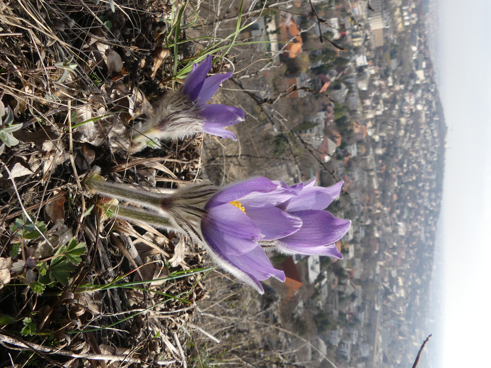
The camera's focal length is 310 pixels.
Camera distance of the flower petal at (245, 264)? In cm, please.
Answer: 13.1 centimeters
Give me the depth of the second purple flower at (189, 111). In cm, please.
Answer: 16.9 centimeters
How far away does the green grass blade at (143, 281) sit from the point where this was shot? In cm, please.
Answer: 15.7 centimeters
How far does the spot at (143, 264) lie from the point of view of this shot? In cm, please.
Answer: 20.1 centimeters
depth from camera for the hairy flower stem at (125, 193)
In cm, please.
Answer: 15.5 centimeters
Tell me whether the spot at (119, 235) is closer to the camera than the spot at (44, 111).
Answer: no
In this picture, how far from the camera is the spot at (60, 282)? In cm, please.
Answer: 14.4 centimeters
